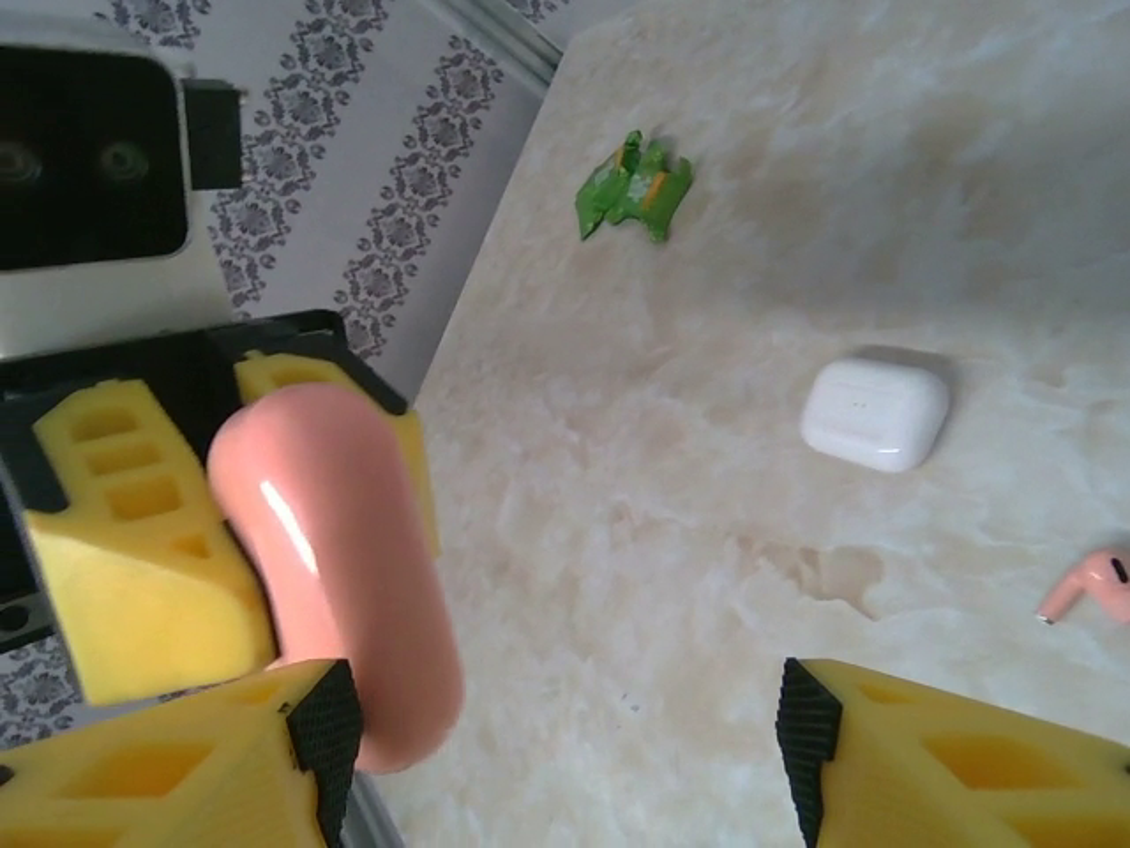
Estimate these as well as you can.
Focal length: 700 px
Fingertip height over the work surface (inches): 8.1
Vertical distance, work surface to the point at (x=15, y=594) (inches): 10.5
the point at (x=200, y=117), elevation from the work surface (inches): 10.7
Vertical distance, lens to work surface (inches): 10.7
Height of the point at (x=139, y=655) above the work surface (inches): 9.9
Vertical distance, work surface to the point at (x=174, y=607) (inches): 9.8
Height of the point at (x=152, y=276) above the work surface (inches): 10.5
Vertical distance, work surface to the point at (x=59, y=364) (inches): 10.9
